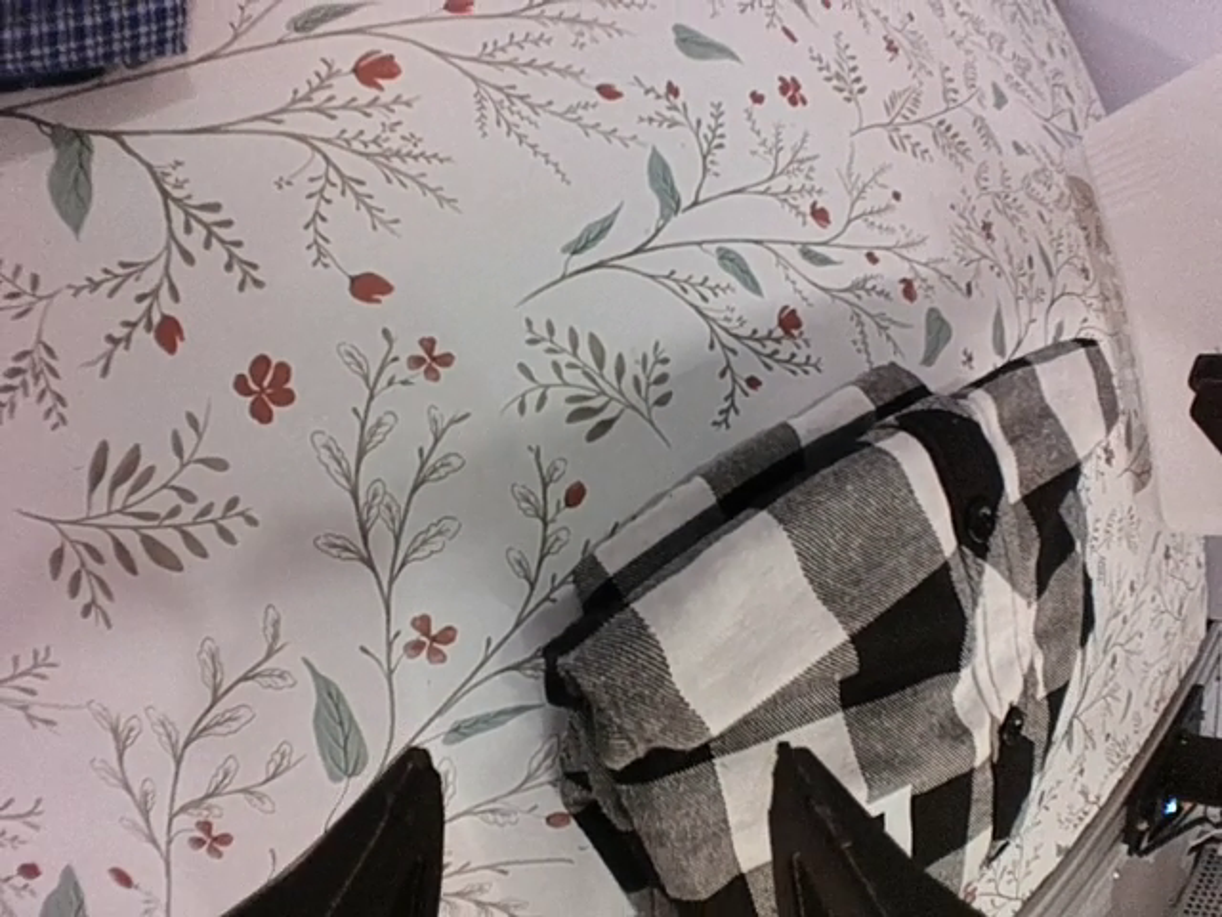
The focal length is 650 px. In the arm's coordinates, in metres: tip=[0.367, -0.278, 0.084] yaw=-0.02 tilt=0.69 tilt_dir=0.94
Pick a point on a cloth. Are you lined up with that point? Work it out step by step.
Cloth: pixel (860, 593)
Where the gripper would land if it went straight down: (477, 670)
Error right in the image ≈ 0.075 m
Error up in the image ≈ 0.022 m
Image right, in the arm's axes = (cos(yaw), sin(yaw)) = (cos(-0.02), sin(-0.02)) = (1.000, -0.020)
Image up, in the arm's axes = (-sin(yaw), cos(yaw)) = (0.020, 1.000)
Move = error right × image right + error up × image up = 0.075 × (1.000, -0.020) + 0.022 × (0.020, 1.000) = (0.075, 0.020) m
Goal = tip + move = (0.367, -0.278) + (0.075, 0.020) = (0.442, -0.258) m
Distance to move = √(0.075² + 0.020²) = 0.078 m
Lined up (within 0.02 m)? 0.078 ≥ 0.02, so no
